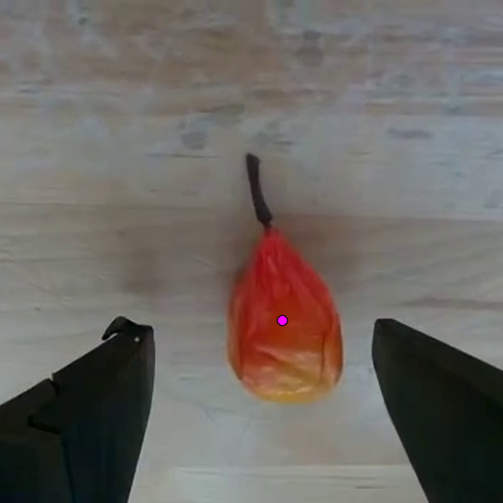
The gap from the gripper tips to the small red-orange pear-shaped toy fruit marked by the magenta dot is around 20 mm.
